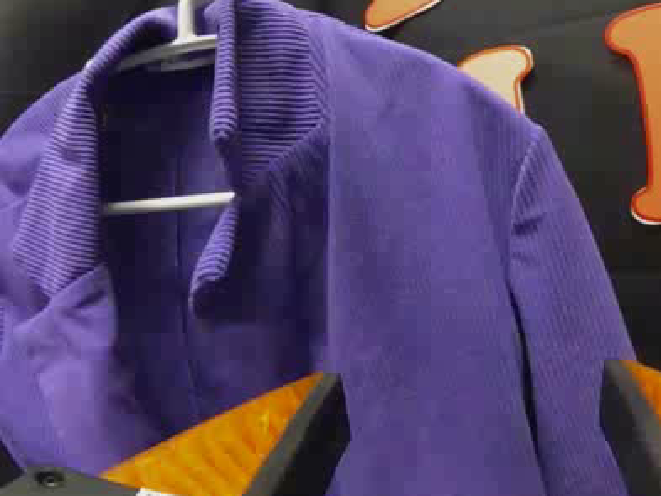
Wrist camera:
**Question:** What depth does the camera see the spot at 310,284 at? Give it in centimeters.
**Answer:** 28 cm

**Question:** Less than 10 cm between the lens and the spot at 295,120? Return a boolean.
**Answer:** False

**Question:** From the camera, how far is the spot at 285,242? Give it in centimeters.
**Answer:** 27 cm

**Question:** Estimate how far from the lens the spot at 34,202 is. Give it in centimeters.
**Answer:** 29 cm

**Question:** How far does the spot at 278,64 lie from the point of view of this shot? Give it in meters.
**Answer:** 0.26 m

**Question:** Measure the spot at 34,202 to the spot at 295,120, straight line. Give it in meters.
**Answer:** 0.17 m

